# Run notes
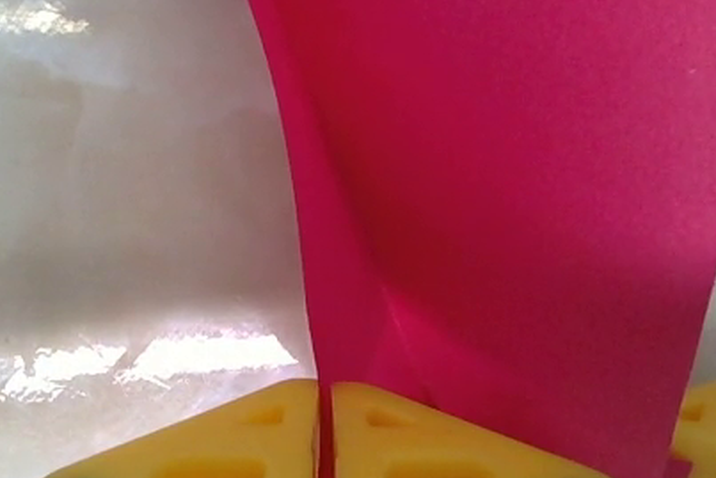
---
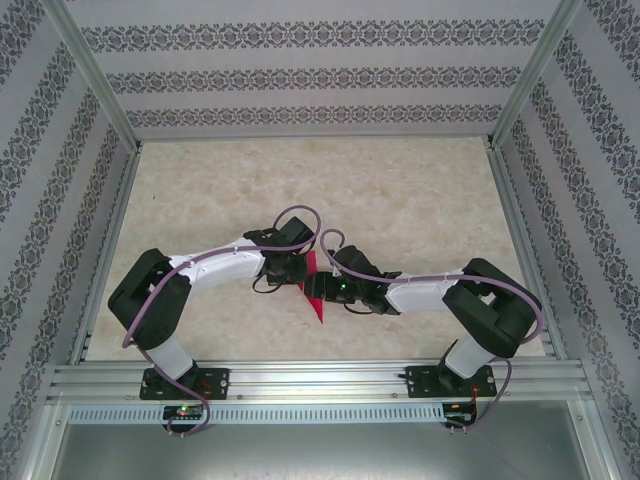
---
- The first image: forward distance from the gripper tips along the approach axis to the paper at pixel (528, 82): 2 centimetres
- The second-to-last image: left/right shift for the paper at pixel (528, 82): Right by 3 centimetres
